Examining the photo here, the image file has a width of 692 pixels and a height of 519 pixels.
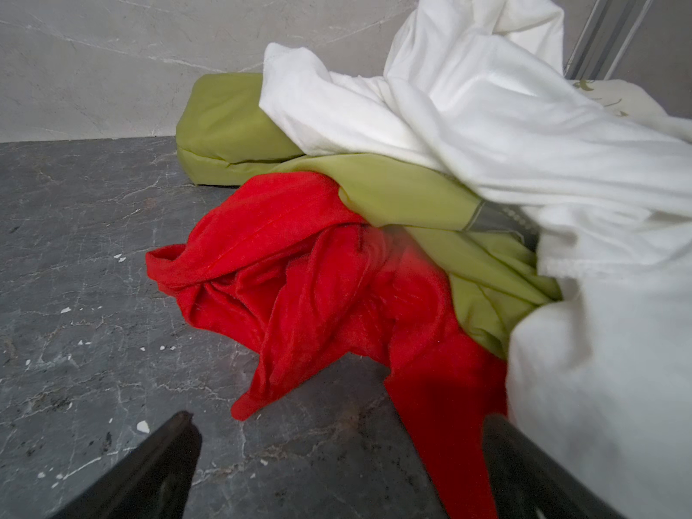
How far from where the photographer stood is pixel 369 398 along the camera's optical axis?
17.1cm

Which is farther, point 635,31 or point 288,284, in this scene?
point 635,31

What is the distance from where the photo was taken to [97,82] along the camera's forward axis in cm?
37.3

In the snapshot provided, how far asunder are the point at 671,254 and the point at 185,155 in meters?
0.328

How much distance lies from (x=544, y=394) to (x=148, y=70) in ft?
1.622

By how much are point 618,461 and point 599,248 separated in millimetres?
66

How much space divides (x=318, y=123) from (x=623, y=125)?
16.0cm

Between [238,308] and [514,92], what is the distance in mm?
198

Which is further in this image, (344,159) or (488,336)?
(344,159)

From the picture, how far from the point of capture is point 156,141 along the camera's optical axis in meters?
0.376

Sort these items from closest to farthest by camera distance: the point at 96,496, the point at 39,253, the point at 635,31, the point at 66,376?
1. the point at 96,496
2. the point at 66,376
3. the point at 39,253
4. the point at 635,31

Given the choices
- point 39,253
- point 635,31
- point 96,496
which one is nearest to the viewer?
point 96,496

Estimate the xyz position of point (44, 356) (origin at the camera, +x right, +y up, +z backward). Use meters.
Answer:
(-0.205, -0.062, -0.195)

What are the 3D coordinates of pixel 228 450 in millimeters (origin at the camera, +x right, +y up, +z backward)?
(-63, -97, -156)

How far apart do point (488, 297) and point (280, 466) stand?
13.2 cm

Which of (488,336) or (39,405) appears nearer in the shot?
(488,336)

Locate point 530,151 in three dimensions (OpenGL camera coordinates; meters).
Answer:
(0.092, 0.050, -0.146)

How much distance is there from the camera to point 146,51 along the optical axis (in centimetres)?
35.2

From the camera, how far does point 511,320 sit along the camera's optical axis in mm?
128

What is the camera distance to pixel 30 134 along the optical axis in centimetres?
41.9

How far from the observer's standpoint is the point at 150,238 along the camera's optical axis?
262 millimetres

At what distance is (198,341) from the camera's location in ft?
0.648

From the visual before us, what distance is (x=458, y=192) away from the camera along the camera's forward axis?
0.472 feet
